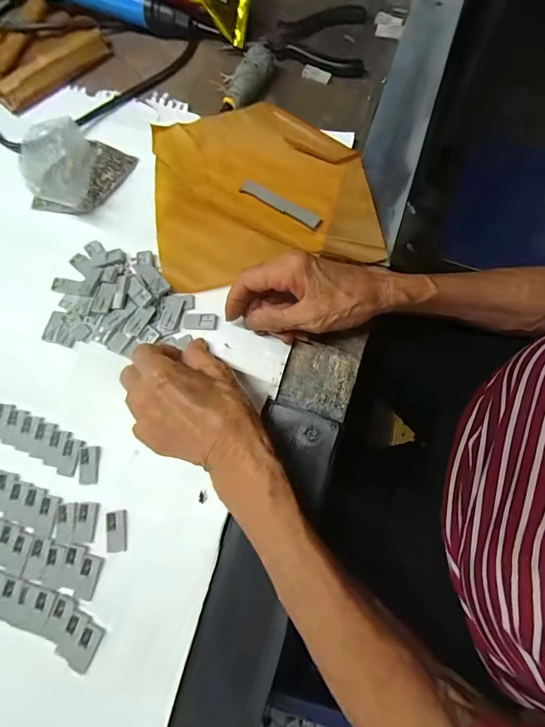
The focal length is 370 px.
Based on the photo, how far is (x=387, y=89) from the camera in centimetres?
35.7

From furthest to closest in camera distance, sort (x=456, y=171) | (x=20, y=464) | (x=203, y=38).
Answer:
(x=456, y=171)
(x=203, y=38)
(x=20, y=464)

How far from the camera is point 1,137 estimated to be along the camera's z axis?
1.320 ft

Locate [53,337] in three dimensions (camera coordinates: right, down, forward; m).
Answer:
(-0.185, -0.025, 0.337)

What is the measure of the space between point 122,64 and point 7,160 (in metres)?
0.168

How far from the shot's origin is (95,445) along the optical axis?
31.3 cm

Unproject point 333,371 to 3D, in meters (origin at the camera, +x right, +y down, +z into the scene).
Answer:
(0.051, 0.005, 0.301)

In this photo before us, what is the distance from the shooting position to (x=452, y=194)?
94.8 cm

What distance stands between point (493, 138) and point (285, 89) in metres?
0.712

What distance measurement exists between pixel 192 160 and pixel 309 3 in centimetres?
27.0

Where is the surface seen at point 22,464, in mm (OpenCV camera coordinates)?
(-193, 77, 317)

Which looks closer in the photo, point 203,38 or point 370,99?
point 370,99

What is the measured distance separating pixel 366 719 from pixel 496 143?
3.497 feet

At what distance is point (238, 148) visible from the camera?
35.4 centimetres

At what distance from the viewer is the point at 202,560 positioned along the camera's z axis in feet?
0.939

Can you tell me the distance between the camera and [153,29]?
408 mm

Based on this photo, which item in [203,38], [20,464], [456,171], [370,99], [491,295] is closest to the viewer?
[491,295]

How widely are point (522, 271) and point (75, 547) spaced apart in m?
0.413

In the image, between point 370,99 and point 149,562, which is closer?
point 149,562

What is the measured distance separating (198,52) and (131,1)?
87 millimetres

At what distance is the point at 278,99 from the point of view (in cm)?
38.2

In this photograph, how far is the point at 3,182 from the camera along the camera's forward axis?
15.00 inches
